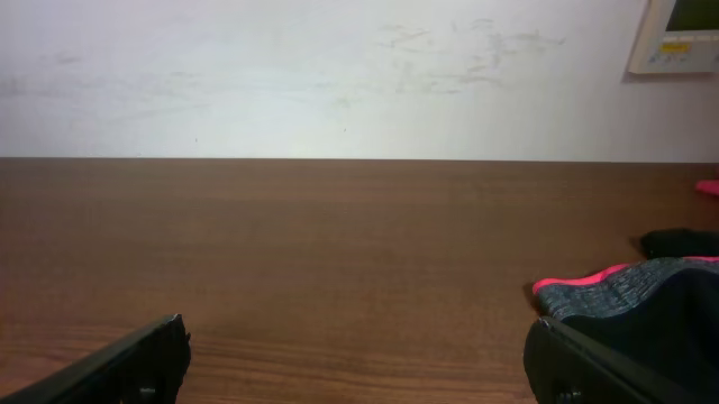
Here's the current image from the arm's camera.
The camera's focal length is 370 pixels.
Find the left/right offset of the grey garment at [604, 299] relative to the tips of the gripper. I need it in centimetres.
Answer:
21.6 centimetres right.
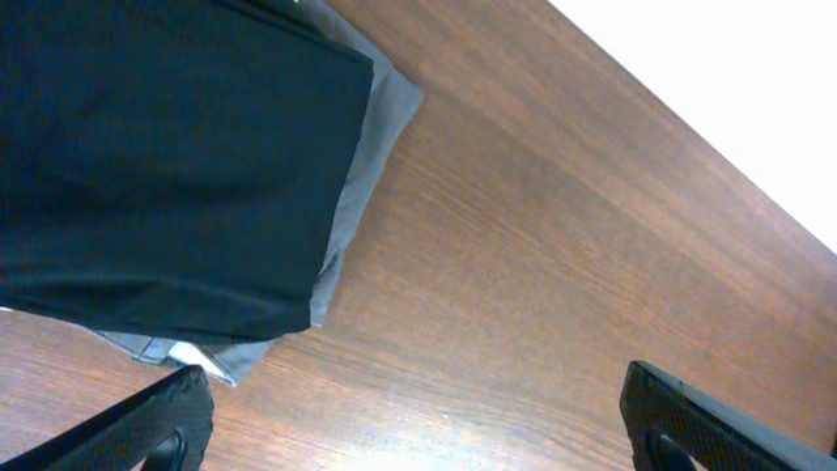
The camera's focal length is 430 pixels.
Find the left/right offset of the black garment at [185, 105] relative to the tips of the gripper. I need it in centimetres.
Answer:
12.4 centimetres left.
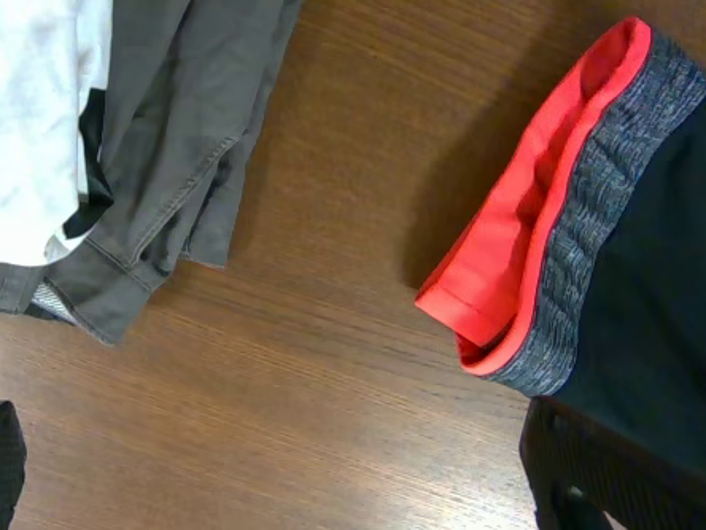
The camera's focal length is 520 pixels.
Find the left/right offset of the black fabric at [676, 379] relative to the tips of the gripper. I need it in centimetres.
Answer:
23.3 centimetres right.
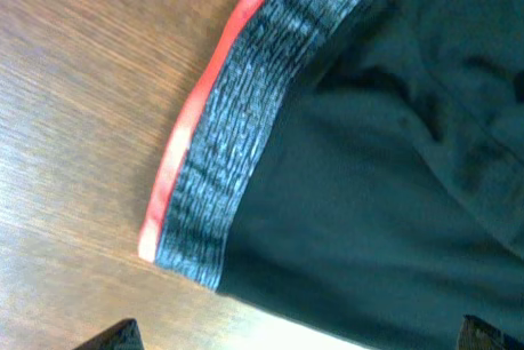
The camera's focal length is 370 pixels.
Find the left/right offset of the black fabric at [454, 196] relative to the tips of the gripper. I need it in centimetres.
Answer:
9.1 centimetres right.
